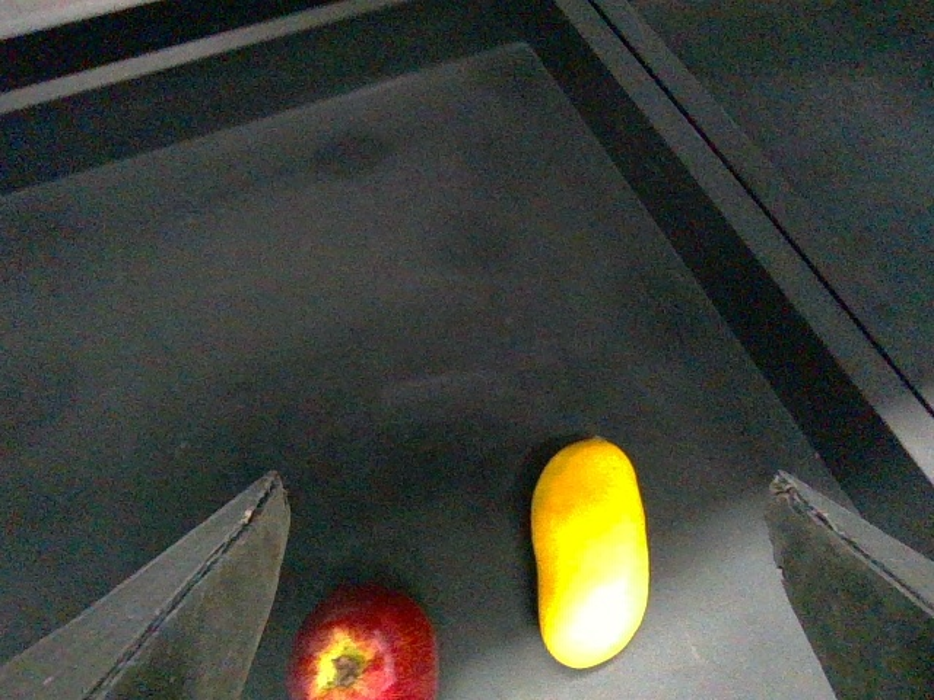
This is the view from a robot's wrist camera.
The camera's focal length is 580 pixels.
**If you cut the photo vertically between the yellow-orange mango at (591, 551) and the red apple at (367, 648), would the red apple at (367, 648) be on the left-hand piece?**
yes

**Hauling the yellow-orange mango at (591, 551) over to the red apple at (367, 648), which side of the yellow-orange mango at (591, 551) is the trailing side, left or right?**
right

